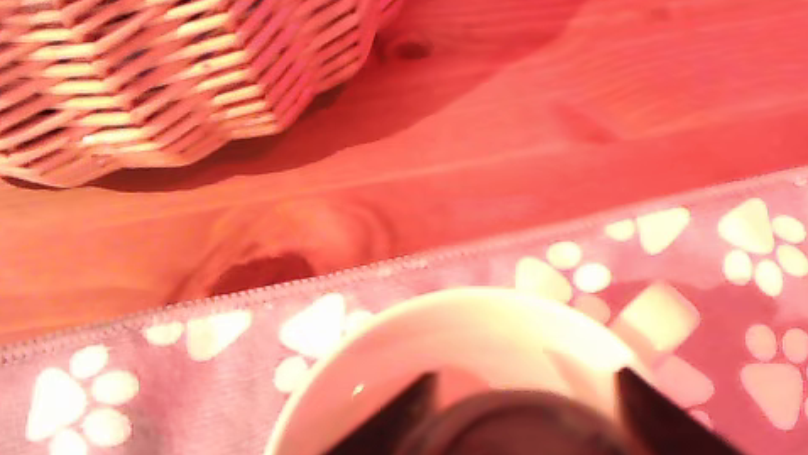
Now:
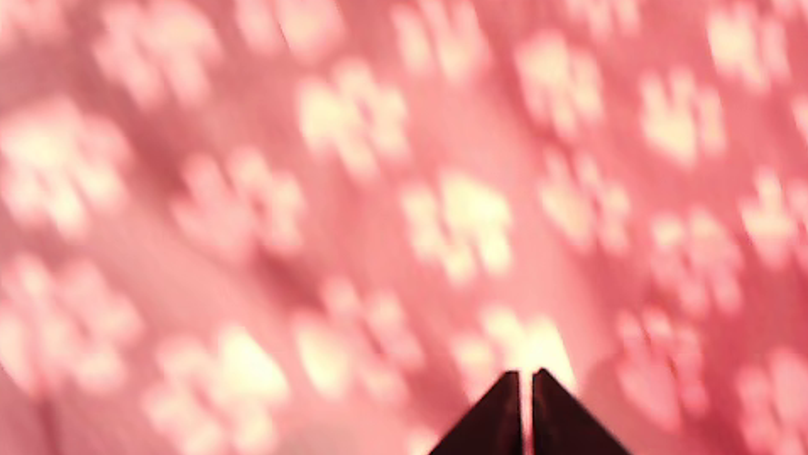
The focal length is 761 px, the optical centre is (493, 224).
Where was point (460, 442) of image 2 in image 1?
on the gripper
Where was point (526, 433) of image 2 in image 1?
on the gripper
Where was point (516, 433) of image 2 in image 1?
on the gripper
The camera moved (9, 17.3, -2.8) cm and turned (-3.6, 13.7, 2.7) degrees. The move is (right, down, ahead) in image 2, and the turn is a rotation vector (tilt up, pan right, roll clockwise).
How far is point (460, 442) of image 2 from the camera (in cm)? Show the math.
Match in image 1: it moves with the camera, so can't triangulate
Depth ≈ 10.0 cm
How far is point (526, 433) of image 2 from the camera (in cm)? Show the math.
Match in image 1: it moves with the camera, so can't triangulate
Depth ≈ 11.1 cm
